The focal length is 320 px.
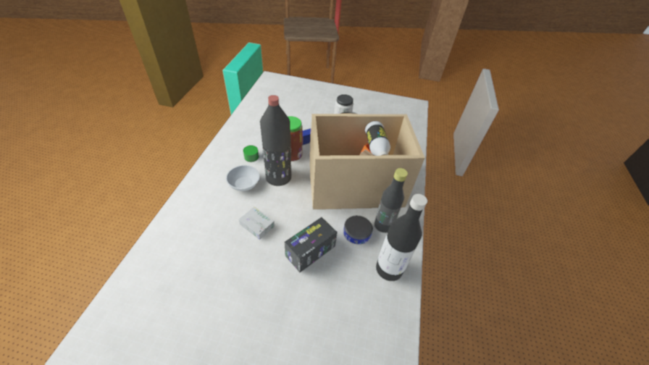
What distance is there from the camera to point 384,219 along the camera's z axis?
920 mm

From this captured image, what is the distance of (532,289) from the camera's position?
67.09 inches

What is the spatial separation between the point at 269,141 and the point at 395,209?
403 millimetres

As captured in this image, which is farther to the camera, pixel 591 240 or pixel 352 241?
pixel 591 240

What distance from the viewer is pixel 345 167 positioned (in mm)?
881

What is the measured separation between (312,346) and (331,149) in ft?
1.96

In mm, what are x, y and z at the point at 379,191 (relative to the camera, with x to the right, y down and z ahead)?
(165, 27, 968)

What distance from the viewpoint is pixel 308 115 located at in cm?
134.1

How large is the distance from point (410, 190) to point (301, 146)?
1.313ft

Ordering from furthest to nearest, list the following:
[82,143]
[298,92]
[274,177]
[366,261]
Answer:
[82,143] > [298,92] > [274,177] > [366,261]

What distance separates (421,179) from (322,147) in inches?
14.42

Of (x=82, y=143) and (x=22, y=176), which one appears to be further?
(x=82, y=143)

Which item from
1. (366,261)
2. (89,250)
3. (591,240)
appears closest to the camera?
(366,261)

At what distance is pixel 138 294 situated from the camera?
800mm

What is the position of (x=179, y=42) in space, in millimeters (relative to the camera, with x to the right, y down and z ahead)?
(-1118, -1079, 2475)

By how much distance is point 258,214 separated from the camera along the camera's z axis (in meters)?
0.95

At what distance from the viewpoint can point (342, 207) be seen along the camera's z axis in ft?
3.33

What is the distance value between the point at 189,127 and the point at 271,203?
172.2 cm

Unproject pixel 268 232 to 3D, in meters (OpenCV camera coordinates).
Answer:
(-0.165, 0.146, 0.943)

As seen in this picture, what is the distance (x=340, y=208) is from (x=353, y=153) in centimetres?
20.6

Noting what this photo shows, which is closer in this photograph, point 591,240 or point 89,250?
point 89,250

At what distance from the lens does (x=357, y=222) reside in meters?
0.94

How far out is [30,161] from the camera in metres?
2.10
